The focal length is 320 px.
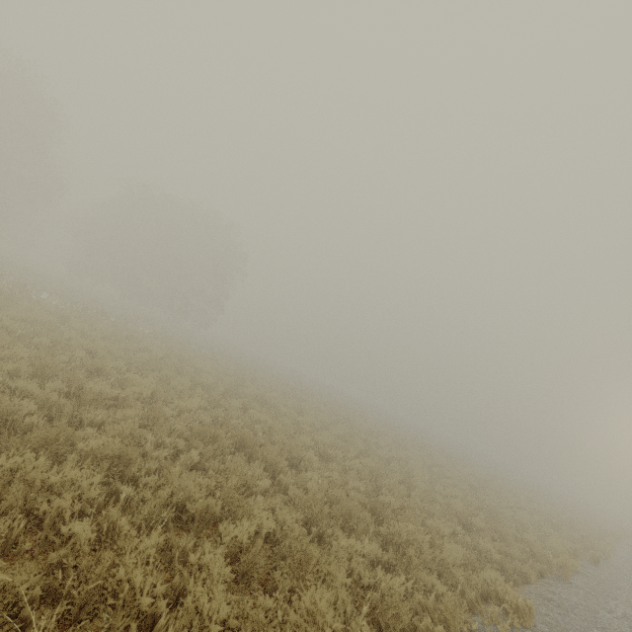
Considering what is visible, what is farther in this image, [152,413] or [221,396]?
[221,396]

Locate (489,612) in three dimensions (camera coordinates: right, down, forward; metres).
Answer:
(2.82, 4.83, 5.14)

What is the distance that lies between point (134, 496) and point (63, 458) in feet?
4.07

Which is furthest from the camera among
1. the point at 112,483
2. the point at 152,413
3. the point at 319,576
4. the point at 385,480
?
the point at 385,480

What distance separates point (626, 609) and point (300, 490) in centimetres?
861

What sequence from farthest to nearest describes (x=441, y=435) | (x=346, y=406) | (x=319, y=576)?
(x=441, y=435)
(x=346, y=406)
(x=319, y=576)

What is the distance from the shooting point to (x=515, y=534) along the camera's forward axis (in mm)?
11883

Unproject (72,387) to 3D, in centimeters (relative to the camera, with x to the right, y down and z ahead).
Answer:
(-559, 164, 725)

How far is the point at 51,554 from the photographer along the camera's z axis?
3.30m

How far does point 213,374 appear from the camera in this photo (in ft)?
57.9

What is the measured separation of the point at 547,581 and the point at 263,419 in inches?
360

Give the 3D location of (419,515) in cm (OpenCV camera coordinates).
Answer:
(279, 541, 855)

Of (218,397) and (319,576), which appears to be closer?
(319,576)

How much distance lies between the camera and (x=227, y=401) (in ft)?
42.9

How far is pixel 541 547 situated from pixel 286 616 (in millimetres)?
11356

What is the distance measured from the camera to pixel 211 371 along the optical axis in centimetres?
1767

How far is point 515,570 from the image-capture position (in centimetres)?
813

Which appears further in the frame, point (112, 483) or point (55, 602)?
point (112, 483)

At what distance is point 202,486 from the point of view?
18.6 ft

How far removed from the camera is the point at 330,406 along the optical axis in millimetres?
26109

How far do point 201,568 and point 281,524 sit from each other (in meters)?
1.84

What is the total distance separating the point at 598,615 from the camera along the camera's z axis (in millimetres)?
6941
